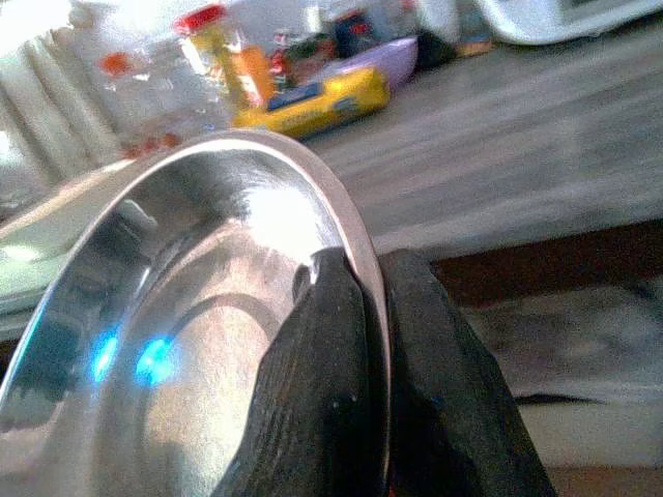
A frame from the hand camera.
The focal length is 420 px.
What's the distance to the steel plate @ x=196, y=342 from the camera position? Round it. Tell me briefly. Maybe 15 cm.
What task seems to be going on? The gripper seems to be holding a round dish by its rim, probably to move it.
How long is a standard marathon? About 42.2 kilometres.
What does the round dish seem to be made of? It seems to be made of shiny metal, probably stainless steel.
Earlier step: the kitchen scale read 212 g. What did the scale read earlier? The scale read 212 g.
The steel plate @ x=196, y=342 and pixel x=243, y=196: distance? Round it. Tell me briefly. 6 cm or so.
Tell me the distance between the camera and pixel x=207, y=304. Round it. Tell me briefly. Estimated at 16 cm.
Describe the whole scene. A black gripper holds a shiny round metal dish by the rim in front of a grey streaked surface. Behind it are a bright yellow package and a blurry group of colourful containers, with pale curtain-like folds at the left. The picture is tilted and somewhat blurred.
